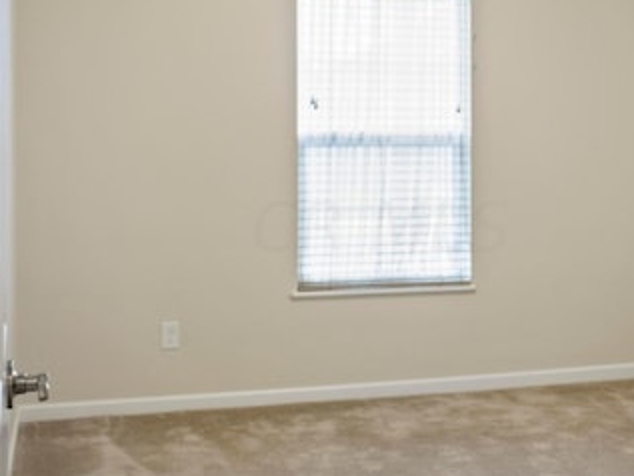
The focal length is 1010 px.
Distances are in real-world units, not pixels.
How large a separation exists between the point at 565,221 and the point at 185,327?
1.97m

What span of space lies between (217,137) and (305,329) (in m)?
0.99

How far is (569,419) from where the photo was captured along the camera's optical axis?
443 cm

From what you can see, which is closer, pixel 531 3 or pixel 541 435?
pixel 541 435

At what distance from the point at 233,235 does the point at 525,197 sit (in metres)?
1.48

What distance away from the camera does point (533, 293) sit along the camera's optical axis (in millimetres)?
5070

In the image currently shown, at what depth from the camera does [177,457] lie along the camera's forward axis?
3.98 metres

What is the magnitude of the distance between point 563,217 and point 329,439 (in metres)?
1.76

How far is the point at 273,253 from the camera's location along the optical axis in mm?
4766

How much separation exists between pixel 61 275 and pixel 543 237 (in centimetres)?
234

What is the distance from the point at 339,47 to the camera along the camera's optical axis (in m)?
4.75

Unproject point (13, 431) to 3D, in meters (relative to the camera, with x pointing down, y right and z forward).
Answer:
(0.71, -1.12, 3.81)

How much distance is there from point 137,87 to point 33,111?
18.0 inches

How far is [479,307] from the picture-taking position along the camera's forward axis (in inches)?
197

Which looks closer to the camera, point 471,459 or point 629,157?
point 471,459

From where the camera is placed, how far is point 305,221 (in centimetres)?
478

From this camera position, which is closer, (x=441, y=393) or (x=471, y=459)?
(x=471, y=459)

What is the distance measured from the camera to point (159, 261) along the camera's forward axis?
465 cm

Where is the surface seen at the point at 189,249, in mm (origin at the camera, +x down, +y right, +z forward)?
(50, -583, 4680)

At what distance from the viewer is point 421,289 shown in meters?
4.92

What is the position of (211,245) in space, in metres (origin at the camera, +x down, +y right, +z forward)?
(0.03, -0.49, 4.70)
